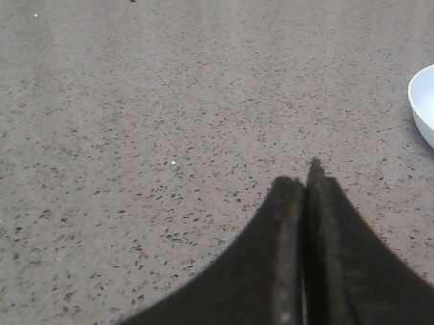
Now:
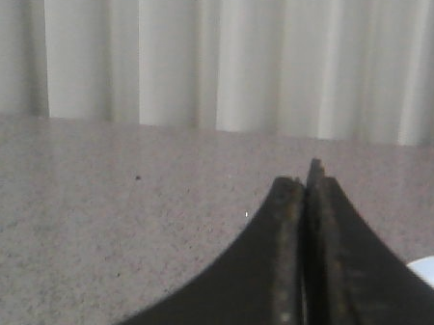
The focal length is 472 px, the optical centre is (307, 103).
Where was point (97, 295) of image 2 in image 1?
[86, 84]
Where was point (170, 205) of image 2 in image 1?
[167, 22]
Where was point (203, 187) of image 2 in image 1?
[205, 10]
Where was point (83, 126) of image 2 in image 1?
out of view
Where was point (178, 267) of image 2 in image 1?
[177, 67]
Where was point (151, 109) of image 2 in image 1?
out of view
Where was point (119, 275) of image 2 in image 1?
[110, 70]
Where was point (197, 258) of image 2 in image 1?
[198, 61]
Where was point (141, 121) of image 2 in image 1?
out of view
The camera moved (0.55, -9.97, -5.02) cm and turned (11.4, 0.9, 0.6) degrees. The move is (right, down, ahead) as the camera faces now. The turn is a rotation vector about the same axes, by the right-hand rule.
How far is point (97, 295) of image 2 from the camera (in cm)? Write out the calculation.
Match in image 1: (86, 84)
Lens distortion: small
Without the rotation = (86, 84) rotated by (-11.4, -0.9, -0.6) degrees = (74, 181)
Parallax in y = 181 - 295 = -114 px
Pixels from centre = 181 - 103 = 78 px
Depth = (focal length * move down - pixels from centre * move ahead) / parallax = (472 * (-9.97) - 78 * (-5.02)) / (-114) = (-4705.84 - (-391.56)) / (-114) = -4314.28 / (-114) = 37.8 cm
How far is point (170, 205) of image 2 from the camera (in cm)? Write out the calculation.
Match in image 1: (167, 22)
Lens distortion: small
Without the rotation = (167, 22) rotated by (-11.4, -0.9, -0.6) degrees = (161, 118)
Parallax in y = 118 - 205 = -87 px
Pixels from centre = 118 - 103 = 15 px
Depth = (focal length * move down - pixels from centre * move ahead) / parallax = (472 * (-9.97) - 15 * (-5.02)) / (-87) = (-4705.84 - (-75.3)) / (-87) = -4630.54 / (-87) = 53.2 cm
